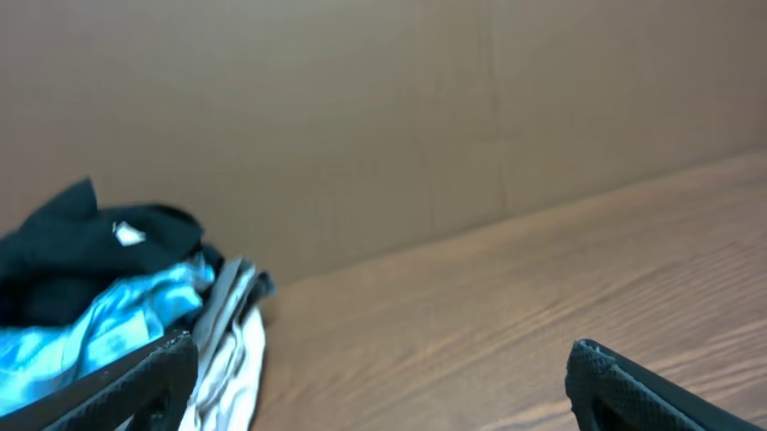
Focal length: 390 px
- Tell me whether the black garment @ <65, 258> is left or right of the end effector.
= left
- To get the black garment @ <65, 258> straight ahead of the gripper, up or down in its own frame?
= down
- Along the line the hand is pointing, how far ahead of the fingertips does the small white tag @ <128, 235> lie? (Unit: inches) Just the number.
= 9.6
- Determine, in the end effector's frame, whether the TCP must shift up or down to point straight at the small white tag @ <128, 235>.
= down
